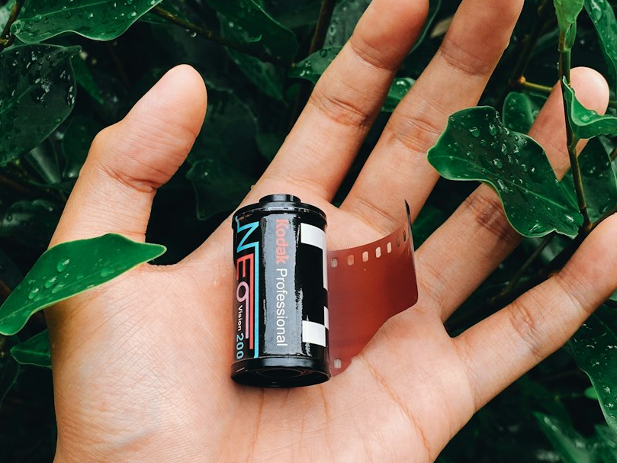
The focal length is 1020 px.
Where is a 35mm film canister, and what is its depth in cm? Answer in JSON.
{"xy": [280, 293], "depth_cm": 27.4}
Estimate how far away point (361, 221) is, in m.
0.315
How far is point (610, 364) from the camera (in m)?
0.260
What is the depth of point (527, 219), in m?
0.243
